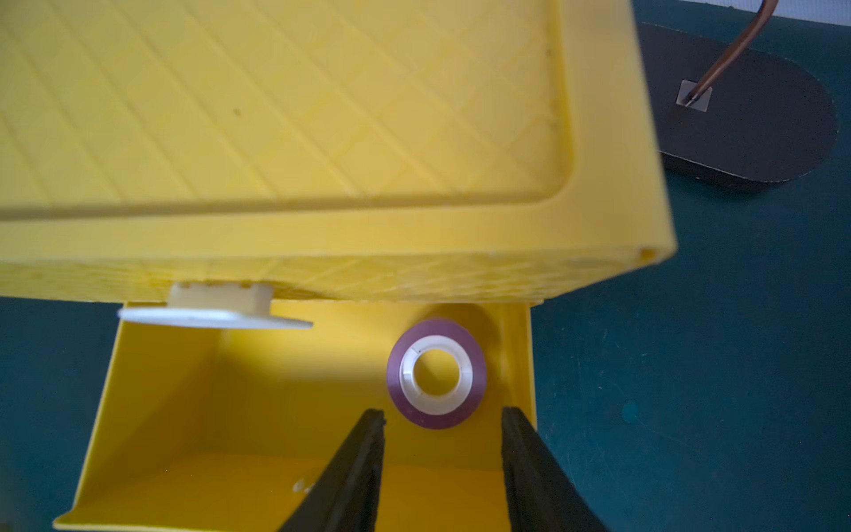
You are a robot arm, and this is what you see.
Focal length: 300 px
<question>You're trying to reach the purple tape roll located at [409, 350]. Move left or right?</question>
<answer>left</answer>
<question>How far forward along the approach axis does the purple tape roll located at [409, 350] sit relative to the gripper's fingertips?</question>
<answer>around 8.6 centimetres</answer>
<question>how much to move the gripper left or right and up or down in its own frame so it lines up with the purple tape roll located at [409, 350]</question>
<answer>left by 1.6 centimetres and down by 4.7 centimetres</answer>
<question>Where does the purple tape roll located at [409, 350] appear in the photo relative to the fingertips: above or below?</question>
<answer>above</answer>
